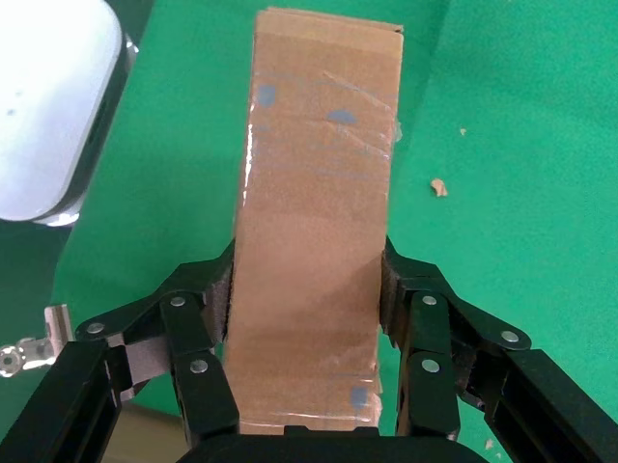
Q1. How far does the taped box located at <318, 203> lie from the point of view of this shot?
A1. 0.15 m

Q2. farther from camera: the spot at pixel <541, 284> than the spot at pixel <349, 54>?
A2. yes

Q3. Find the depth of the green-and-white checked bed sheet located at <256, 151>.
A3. can't see any green-and-white checked bed sheet

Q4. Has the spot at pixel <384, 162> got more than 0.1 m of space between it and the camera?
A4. yes

